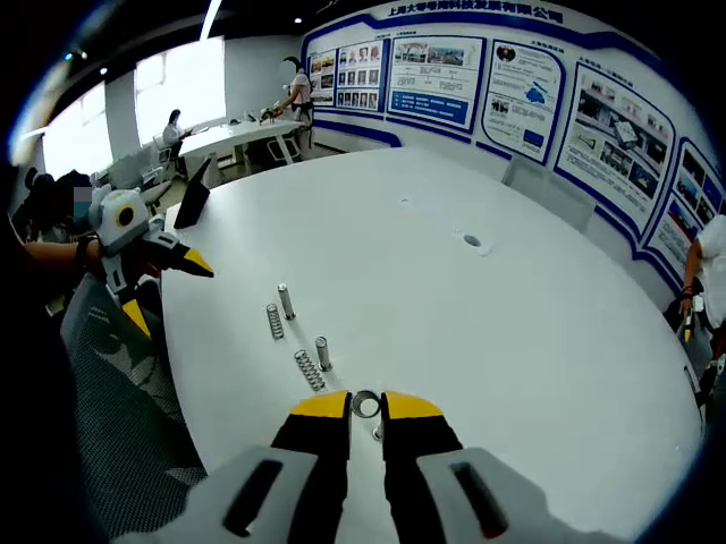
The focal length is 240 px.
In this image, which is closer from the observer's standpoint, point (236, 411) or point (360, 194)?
point (236, 411)

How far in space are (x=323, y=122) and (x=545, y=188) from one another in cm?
372.4

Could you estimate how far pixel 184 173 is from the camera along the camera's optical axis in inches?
110.22

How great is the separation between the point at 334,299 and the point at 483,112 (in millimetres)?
2207

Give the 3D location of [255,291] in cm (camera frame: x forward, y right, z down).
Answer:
(34.3, -17.2, 1.8)

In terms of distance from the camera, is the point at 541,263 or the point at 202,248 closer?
the point at 202,248

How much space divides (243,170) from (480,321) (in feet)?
11.357

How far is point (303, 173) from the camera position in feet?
2.335

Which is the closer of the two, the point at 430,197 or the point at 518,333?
the point at 518,333

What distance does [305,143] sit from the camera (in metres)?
2.263

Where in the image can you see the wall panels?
[454, 67]

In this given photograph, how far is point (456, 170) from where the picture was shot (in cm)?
87.2

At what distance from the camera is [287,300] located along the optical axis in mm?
289

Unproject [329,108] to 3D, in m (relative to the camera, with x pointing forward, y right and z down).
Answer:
(3.045, -0.595, -2.722)

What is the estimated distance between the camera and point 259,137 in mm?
1643

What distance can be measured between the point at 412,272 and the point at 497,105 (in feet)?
6.768

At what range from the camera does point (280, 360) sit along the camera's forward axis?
10.53 inches

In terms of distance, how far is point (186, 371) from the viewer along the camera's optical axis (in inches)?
9.21
